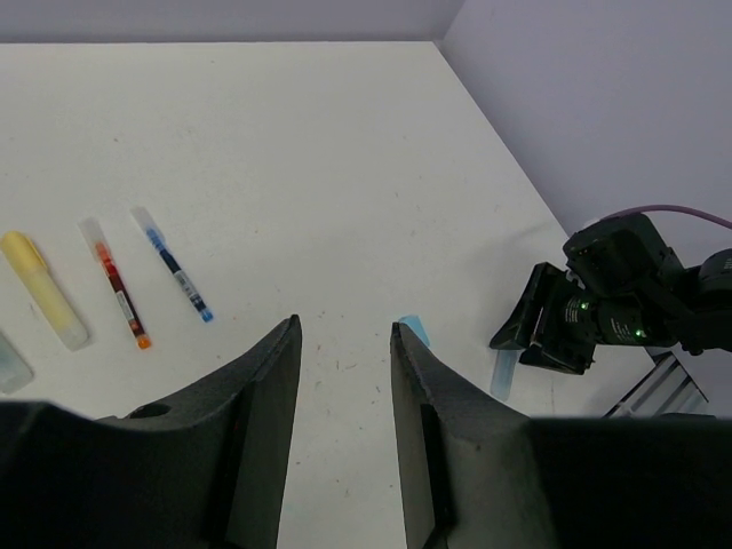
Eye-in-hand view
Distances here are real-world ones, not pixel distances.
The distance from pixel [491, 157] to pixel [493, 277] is 24.0cm.
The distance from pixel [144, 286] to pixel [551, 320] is 41.9cm.
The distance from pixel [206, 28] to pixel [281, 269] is 35.7cm.
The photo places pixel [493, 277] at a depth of 63.7cm.
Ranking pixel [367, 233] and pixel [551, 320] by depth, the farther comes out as pixel [367, 233].
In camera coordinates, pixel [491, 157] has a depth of 76.0cm.
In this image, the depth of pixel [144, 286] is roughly 43.3cm.
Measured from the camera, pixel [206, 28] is 59.3cm away.
